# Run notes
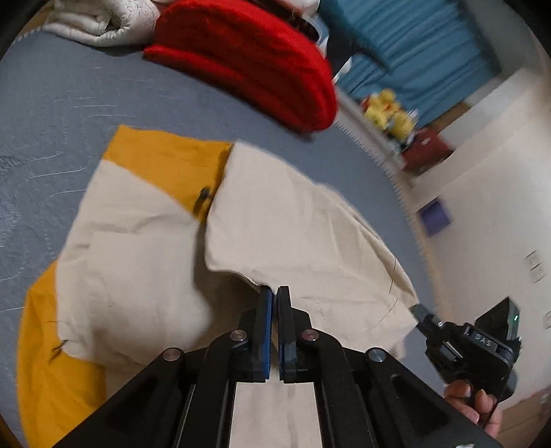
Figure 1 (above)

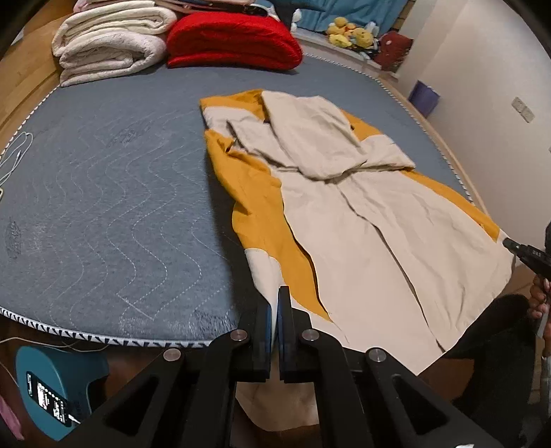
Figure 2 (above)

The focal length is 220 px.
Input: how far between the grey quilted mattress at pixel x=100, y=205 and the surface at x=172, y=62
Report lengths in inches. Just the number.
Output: 27.4
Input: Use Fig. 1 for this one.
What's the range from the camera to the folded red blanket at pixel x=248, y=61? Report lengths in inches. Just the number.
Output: 16.7
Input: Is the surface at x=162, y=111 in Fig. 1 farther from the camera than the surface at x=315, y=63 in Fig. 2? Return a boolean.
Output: false
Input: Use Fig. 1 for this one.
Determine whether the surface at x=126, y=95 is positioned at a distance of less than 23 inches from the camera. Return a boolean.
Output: true
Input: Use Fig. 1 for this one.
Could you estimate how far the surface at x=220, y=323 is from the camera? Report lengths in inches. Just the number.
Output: 7.2
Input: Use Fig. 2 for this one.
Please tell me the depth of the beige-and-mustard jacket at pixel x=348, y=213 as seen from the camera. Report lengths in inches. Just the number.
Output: 15.8
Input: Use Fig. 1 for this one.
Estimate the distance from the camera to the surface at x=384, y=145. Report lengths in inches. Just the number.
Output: 45.3
